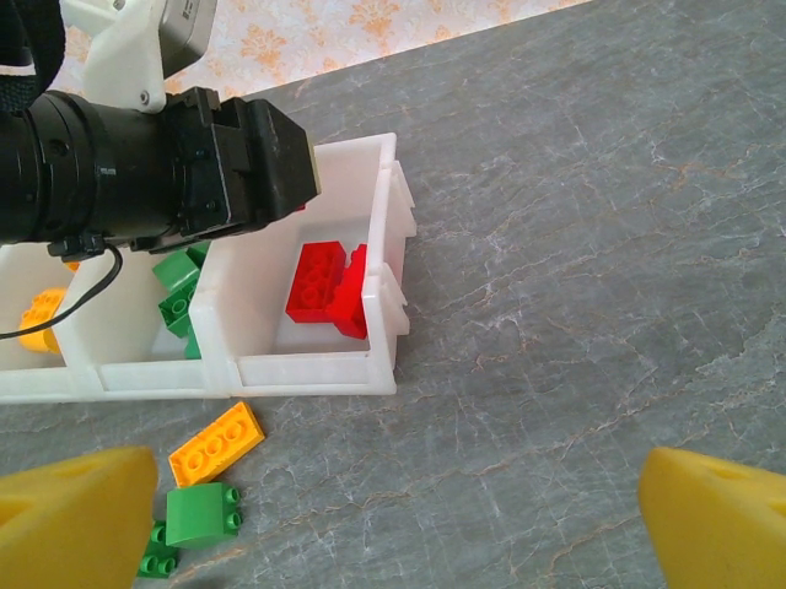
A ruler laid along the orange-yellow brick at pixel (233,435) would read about 2.6in.
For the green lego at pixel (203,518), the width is 1.7in.
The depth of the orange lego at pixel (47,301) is 16.6in.
